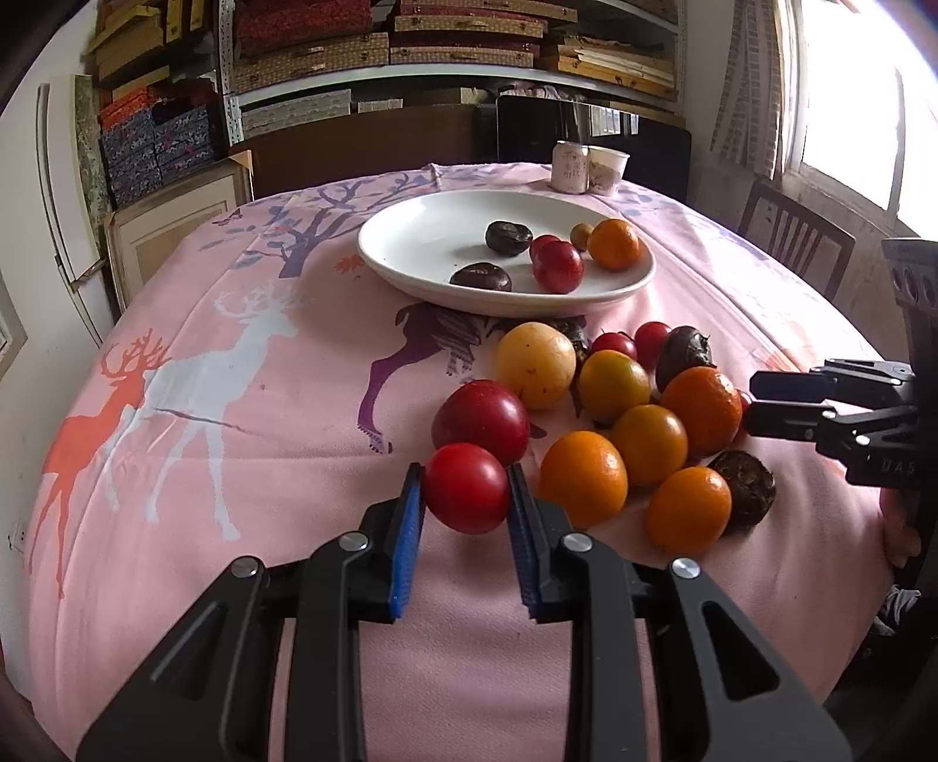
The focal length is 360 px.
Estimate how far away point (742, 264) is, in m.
0.353
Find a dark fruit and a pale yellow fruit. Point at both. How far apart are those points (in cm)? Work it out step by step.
Dark fruit: pixel (685, 347), depth ≈ 17.2 cm
Pale yellow fruit: pixel (535, 361), depth ≈ 16.5 cm
Gap across the image ≈ 9.0 cm
Depth gap = 17.2 − 16.5 = 0.7 cm
Total distance = √(gap across the image² + depth gap²) = √(9.0² + 0.7²) = 9.0 cm
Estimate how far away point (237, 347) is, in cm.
22.3
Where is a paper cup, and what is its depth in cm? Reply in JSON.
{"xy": [607, 165], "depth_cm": 49.2}
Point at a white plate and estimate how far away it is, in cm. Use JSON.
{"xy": [415, 242], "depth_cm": 31.9}
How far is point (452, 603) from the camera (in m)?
0.115
